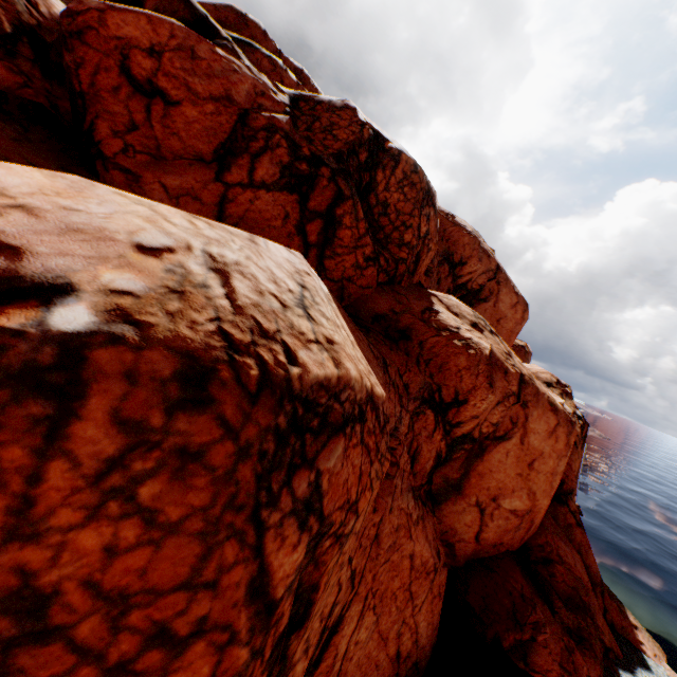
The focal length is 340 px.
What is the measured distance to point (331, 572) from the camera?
6391mm

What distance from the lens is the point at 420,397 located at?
1391 cm

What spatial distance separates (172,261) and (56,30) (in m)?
14.7

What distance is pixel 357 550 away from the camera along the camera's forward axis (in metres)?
8.96

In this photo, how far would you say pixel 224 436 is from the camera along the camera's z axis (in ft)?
12.1

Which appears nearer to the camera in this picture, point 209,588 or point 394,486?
point 209,588

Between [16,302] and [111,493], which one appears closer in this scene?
[16,302]

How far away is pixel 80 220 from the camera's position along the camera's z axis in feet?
14.1

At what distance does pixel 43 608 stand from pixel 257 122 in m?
13.2

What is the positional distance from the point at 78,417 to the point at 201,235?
3509mm

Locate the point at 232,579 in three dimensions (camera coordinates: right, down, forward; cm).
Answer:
(-121, 274, 386)

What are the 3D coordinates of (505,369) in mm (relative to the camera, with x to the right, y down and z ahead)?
(8175, 1531, 16609)

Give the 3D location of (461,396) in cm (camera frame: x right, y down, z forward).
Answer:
(530, 248, 1455)

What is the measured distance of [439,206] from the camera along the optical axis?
2828 centimetres

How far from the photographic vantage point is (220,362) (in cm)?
373

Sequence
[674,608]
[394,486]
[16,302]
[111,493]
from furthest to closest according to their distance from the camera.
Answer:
[674,608]
[394,486]
[111,493]
[16,302]

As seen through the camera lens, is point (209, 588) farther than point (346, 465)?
No

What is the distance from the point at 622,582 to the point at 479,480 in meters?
28.0

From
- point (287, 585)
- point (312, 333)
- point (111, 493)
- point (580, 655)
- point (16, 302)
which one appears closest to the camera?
point (16, 302)

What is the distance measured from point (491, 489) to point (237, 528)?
18.0 m

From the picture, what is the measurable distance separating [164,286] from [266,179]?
29.9 ft

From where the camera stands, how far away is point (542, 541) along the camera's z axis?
802 inches

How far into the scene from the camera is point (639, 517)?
2052 inches
